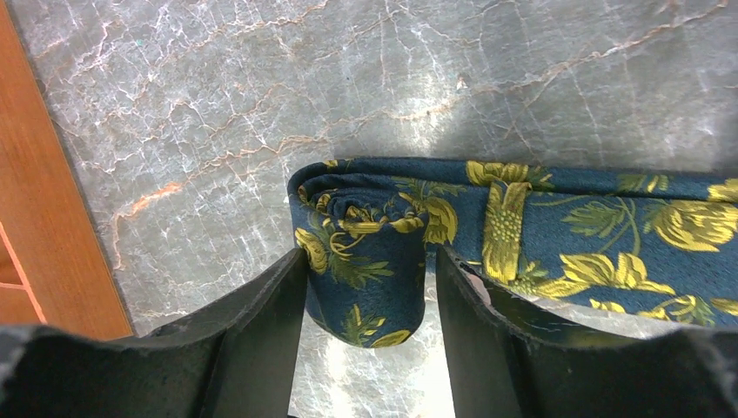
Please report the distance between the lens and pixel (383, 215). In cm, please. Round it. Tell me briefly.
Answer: The camera sees pixel (383, 215) at a depth of 14cm.
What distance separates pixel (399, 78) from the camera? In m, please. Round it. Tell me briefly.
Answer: In camera coordinates, pixel (399, 78) has a depth of 0.16m.
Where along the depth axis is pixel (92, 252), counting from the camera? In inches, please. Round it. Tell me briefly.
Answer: The distance between the lens and pixel (92, 252) is 11in.
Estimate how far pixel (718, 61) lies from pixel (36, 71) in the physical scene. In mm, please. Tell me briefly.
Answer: Measured point to point, pixel (36, 71) and pixel (718, 61) are 360mm apart.
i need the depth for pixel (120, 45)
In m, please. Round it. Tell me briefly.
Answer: In this image, the depth of pixel (120, 45) is roughly 0.21m.
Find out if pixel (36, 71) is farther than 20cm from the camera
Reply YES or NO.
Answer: YES.
